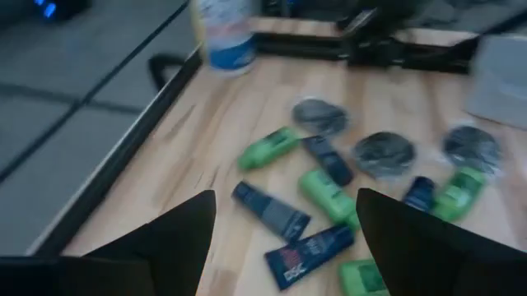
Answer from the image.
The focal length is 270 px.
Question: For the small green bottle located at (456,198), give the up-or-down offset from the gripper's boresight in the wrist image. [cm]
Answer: 11.6 down

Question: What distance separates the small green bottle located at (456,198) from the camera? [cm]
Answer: 33.4

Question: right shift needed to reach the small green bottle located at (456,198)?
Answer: yes

